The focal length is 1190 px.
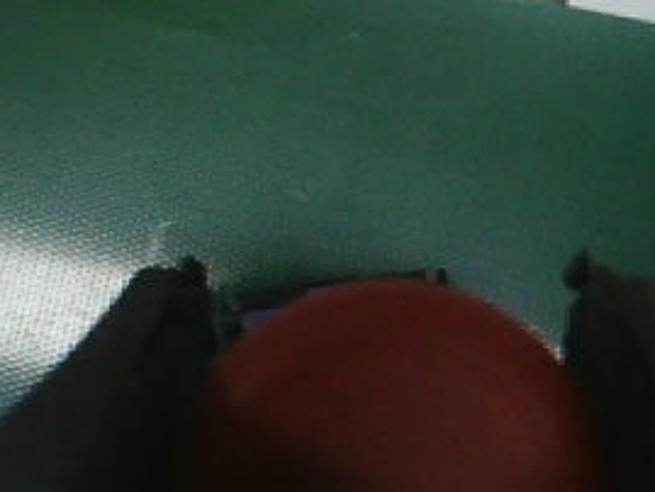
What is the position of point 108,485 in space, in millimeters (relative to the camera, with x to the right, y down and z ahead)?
(-16, 17, 91)

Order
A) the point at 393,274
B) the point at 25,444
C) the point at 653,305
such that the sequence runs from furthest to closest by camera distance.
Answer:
the point at 393,274
the point at 653,305
the point at 25,444

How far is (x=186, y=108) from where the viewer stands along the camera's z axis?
0.633 ft

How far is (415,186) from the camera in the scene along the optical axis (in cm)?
19.3

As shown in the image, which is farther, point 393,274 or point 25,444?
point 393,274

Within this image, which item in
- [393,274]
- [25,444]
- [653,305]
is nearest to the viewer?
[25,444]

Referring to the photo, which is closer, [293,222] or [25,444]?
[25,444]

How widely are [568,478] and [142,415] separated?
0.037 meters

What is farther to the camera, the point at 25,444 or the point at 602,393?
the point at 602,393

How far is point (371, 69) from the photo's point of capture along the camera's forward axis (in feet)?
0.638

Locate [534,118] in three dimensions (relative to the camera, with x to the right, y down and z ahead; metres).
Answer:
(0.034, -0.021, 0.195)

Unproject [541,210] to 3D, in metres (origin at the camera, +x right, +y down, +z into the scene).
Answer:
(0.035, -0.006, 0.194)

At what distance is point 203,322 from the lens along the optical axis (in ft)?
0.422

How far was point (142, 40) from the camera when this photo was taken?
19.3 cm

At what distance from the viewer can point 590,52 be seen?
0.196 meters

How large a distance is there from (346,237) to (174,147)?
0.103 ft

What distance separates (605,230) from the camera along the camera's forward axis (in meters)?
0.194

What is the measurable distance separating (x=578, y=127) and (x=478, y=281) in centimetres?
3.0

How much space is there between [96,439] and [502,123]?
0.119 metres

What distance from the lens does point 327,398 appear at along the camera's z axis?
0.106 metres

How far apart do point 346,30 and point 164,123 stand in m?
0.033

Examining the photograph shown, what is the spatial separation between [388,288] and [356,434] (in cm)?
1.6

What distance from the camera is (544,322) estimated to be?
0.633 feet
